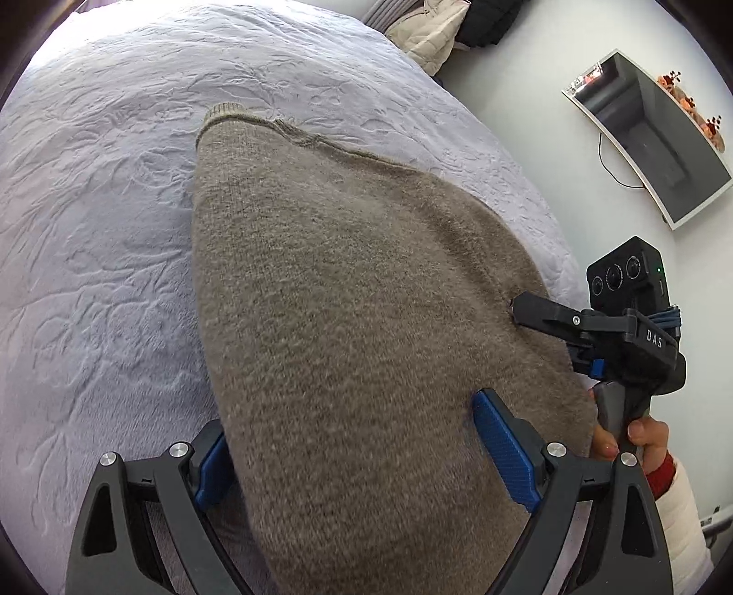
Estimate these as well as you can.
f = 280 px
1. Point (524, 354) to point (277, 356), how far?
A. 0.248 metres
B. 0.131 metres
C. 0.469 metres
B
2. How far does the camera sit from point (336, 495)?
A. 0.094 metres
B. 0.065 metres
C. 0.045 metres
B
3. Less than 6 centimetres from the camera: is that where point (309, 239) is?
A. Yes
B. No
B
